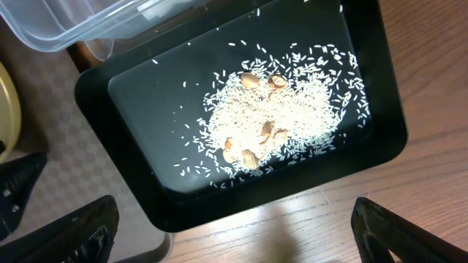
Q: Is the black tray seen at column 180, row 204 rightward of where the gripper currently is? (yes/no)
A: No.
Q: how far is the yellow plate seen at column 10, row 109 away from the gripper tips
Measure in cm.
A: 28.8cm in a straight line.
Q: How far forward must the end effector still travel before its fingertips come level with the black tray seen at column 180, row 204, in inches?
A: 6.1in or so.
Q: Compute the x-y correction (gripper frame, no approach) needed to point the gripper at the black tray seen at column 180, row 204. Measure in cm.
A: It's 6.3cm left and 13.2cm down in the gripper's frame.
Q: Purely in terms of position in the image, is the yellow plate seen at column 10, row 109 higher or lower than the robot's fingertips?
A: In the image, the yellow plate seen at column 10, row 109 appears higher than the robot's fingertips.
